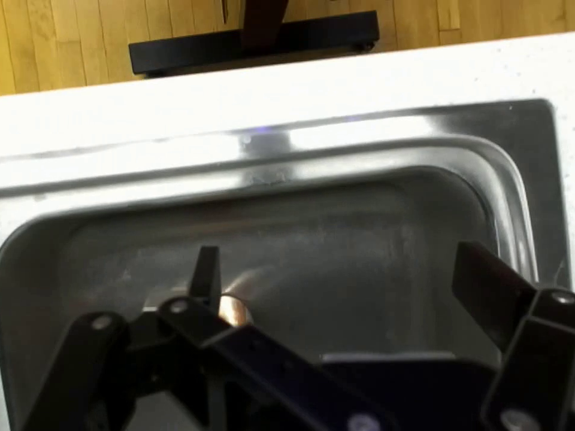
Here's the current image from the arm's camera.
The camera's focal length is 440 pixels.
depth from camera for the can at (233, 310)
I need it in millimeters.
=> The can at (233, 310) sits about 412 mm away.
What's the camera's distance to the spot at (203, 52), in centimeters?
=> Depth: 102.4 cm.
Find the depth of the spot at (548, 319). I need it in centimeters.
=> About 11.4 cm.
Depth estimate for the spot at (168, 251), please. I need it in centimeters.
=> The spot at (168, 251) sits about 40.8 cm away.
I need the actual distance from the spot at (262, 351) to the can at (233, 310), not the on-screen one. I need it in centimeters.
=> They're about 33.0 cm apart.
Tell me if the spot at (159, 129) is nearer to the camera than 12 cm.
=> no
